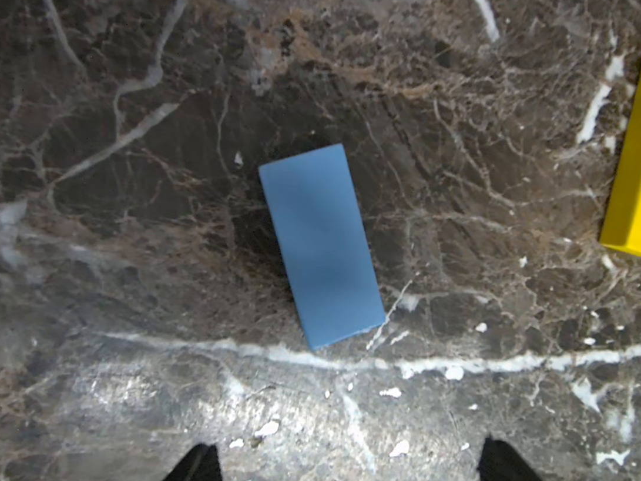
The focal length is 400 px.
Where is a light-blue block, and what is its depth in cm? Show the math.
Position in the image: (308, 184)
Opposite edges: (299, 155), (349, 336)
Span in the image = √((349 − 299)² + (336 − 155)²) = 188 px
True span ≈ 6.0 cm
Distance from the camera = focal length × true span / span in the image = 400 × 6.0 / 188 = 12.8 cm
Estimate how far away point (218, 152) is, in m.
0.136
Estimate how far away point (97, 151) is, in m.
0.128
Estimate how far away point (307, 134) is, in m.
0.143
